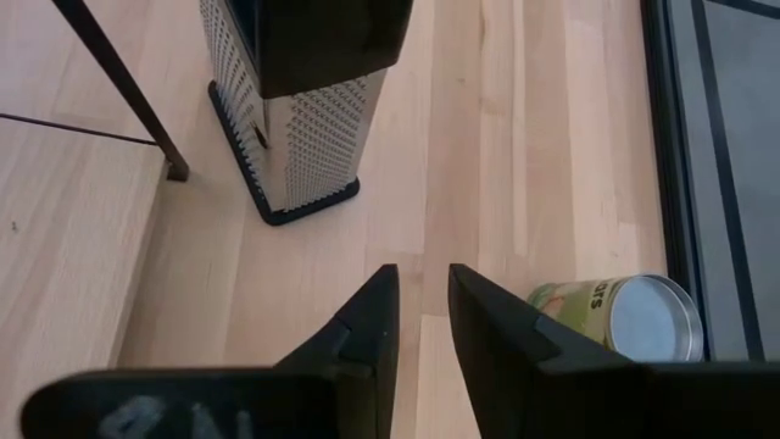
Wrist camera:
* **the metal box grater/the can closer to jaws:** metal box grater
